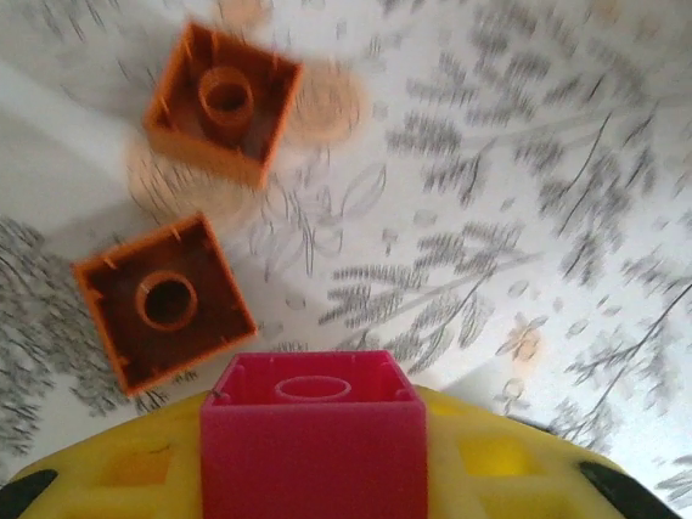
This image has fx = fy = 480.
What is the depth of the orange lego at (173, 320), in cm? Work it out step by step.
Physical size ≈ 3.3 cm
Endpoints: (139, 238), (192, 365)
Size in the image = sqrt((192 - 139)^2 + (365 - 238)^2) = 138 px
Distance = focal length * physical size / size in the image = 480 * 3.3 / 138 = 11.5 cm
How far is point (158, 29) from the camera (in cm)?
14.1
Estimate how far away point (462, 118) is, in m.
0.15
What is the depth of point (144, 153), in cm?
13.4
